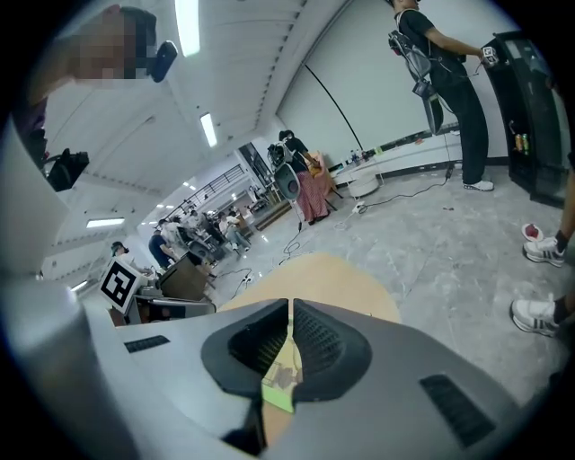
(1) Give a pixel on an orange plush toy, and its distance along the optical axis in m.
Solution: not in this picture
(2) Where in the image do you see any table, and how far from the camera (in m)?
Solution: (338, 269), 0.34 meters
